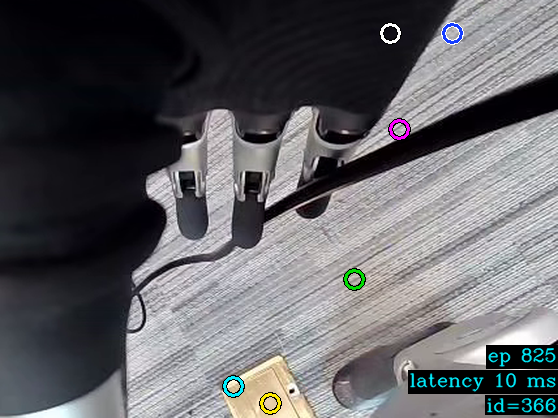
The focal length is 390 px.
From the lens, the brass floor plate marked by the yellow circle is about 552 mm away.
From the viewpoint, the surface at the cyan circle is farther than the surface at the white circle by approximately 495 mm.
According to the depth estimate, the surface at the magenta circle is 605 mm from the camera.
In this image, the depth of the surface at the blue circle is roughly 623 mm.
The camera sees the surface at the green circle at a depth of 576 mm.
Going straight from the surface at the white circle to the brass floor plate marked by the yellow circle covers 578 mm.
